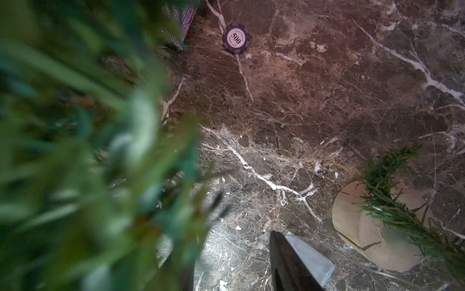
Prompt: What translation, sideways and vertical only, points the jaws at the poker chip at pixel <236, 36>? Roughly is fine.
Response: 7 millimetres right and 119 millimetres up, then it's aligned.

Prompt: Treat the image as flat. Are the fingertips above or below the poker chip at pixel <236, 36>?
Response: The fingertips appear below the poker chip at pixel <236, 36> in the image.

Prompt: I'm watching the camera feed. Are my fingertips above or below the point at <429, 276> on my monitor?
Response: In the shot, the fingertips are above the point at <429, 276>.

